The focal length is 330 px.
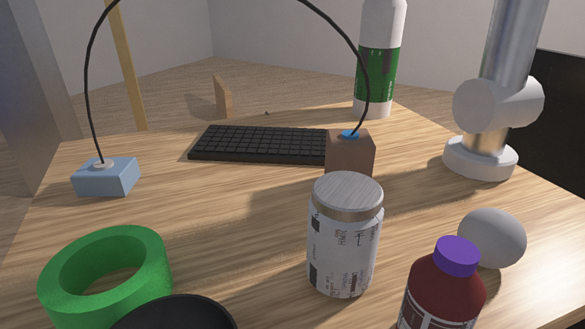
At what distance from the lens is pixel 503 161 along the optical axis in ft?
1.675

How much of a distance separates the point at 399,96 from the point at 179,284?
2.698m

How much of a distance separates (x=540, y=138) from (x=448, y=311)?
856 mm

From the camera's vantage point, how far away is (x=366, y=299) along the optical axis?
0.336 m

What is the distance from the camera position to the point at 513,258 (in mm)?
337

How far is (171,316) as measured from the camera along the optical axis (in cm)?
30.1

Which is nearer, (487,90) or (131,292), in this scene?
(131,292)

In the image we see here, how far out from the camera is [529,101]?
47.6cm

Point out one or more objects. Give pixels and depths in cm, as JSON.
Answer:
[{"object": "ball", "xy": [494, 236], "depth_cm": 33.7}, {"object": "keyboard", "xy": [261, 145], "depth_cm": 59.9}, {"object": "jar", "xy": [343, 232], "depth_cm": 28.7}]

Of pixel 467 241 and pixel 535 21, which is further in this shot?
pixel 535 21

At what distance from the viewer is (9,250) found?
0.395m

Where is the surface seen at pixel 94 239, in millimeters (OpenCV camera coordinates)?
(-206, 79, 343)

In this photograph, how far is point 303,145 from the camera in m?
0.602

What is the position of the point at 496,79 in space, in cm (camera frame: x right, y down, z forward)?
(29.3, -12.2, 47.3)

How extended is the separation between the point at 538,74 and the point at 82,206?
1.050 metres

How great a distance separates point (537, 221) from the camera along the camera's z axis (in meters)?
0.441

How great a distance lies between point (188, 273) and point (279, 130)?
0.356 metres
